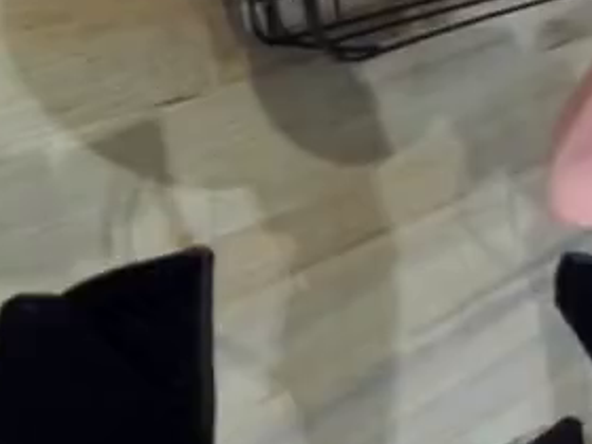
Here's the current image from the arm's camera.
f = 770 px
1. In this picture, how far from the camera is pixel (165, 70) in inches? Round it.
18
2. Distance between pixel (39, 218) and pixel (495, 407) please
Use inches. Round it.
17
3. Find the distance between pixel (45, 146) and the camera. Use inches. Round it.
16
